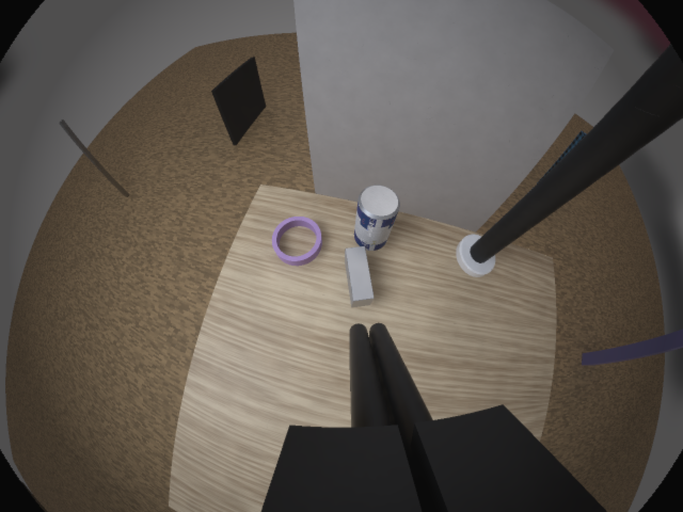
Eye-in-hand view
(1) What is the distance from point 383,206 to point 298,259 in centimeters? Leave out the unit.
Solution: 18
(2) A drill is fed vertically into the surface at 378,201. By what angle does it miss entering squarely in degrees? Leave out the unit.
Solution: 0
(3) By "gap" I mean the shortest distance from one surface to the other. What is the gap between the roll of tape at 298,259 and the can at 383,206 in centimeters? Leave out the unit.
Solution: 6
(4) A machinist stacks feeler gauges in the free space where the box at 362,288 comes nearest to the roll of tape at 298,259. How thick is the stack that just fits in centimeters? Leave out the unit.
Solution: 5
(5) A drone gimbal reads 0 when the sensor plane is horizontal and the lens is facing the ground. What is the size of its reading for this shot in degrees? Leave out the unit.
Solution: 23
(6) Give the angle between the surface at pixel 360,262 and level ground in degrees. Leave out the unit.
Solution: 0
